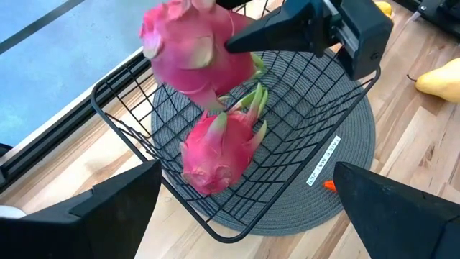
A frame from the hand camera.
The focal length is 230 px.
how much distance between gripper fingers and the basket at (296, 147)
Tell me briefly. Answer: About 283 millimetres from the basket at (296, 147).
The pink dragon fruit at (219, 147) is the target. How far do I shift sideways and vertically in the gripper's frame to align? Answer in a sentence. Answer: Go 25 millimetres left and 56 millimetres down.
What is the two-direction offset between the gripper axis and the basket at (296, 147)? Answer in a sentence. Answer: Shift 94 millimetres right and 97 millimetres down.
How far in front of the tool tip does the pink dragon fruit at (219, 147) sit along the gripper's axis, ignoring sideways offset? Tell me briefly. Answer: About 157 millimetres.
